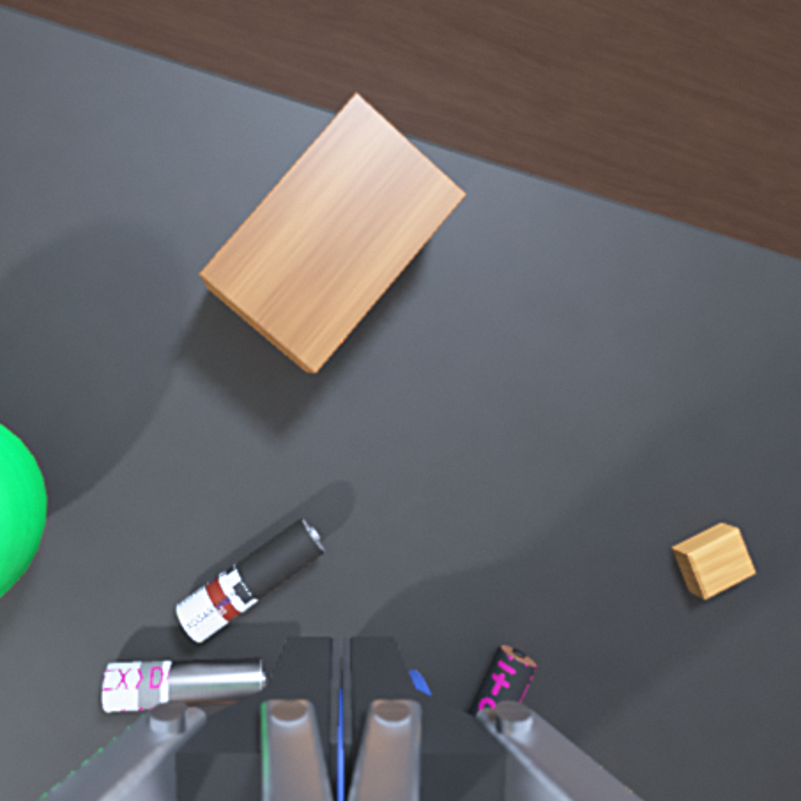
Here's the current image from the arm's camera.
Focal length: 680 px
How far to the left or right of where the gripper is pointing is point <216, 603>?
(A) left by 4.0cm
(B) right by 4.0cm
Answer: A
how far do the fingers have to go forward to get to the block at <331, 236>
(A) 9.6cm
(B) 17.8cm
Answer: A
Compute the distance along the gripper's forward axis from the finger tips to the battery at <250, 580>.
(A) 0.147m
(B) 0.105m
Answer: B
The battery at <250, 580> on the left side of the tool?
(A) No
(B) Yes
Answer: B
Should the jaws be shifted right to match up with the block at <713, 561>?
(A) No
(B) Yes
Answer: B
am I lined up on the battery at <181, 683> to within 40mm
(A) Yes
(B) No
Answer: B
